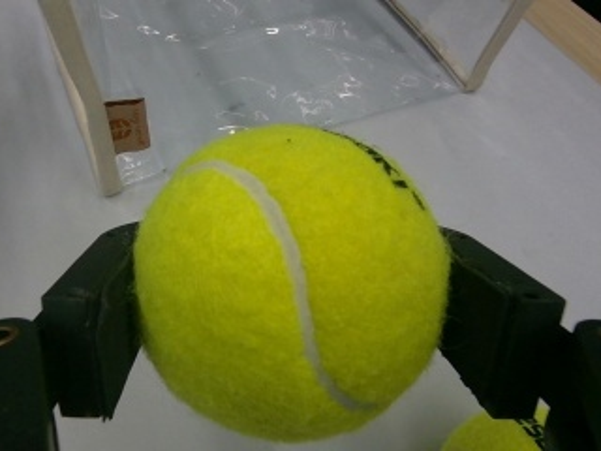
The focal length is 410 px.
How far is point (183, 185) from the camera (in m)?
0.07
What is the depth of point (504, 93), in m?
0.27
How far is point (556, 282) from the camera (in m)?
0.21
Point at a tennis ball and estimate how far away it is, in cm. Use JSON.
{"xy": [293, 258], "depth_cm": 6.2}
